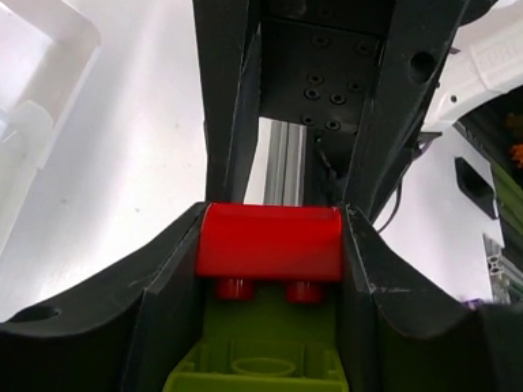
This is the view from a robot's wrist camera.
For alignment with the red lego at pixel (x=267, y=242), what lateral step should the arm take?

right by 0.2 cm

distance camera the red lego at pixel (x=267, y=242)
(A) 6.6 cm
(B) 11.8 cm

B

